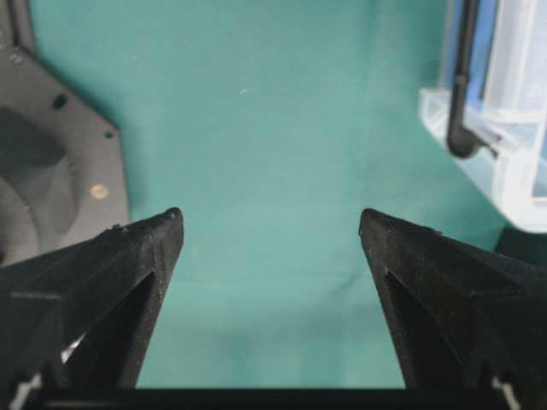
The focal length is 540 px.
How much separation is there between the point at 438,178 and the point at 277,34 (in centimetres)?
17.3

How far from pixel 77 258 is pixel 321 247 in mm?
355

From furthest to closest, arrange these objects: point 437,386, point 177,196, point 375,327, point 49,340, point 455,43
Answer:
point 375,327 → point 177,196 → point 455,43 → point 437,386 → point 49,340

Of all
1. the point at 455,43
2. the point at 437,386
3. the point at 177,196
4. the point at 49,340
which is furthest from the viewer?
the point at 177,196

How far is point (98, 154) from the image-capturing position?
0.408 meters

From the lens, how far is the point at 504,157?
26.8 cm

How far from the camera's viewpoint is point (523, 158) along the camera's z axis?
0.861 ft

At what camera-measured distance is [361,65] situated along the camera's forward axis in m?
0.398

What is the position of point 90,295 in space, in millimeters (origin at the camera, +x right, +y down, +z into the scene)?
(-34, 19, 106)

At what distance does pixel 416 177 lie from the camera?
1.433ft

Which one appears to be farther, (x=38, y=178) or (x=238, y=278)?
(x=238, y=278)

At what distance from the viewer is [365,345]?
0.507 m

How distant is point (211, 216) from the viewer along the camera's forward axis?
0.445 meters

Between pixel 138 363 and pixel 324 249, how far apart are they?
0.335m

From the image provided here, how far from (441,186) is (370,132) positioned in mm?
77

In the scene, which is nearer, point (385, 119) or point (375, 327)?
point (385, 119)

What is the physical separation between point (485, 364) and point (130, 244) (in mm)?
81

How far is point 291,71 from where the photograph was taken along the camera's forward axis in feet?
1.305

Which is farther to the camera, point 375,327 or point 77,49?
point 375,327

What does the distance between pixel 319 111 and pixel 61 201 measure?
8.26 inches

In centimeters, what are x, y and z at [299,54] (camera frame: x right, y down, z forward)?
(2.5, -10.6, 39.3)

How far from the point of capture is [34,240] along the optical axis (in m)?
0.374

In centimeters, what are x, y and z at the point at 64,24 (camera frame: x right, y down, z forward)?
(-14.0, -12.4, 38.0)
